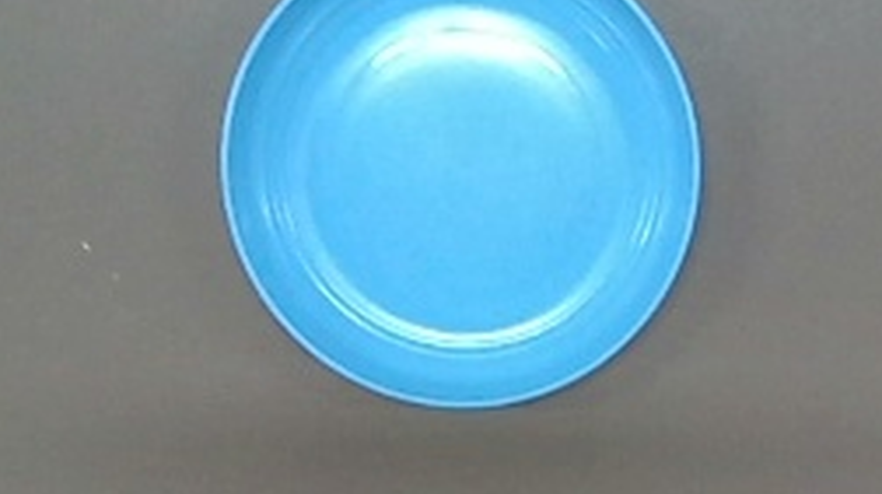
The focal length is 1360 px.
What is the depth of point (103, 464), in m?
0.614
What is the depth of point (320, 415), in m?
0.609
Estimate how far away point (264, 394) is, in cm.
60.6
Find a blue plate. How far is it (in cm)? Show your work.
Position in the image: (456, 145)
Opposite edges: (225, 164), (698, 164)
Span in the image = 698 − 225 = 473 px
Physical span ≈ 19.5 cm
Depth = focal length × physical span ÷ span in the image = 1360 × 19.5 ÷ 473 = 56.1 cm
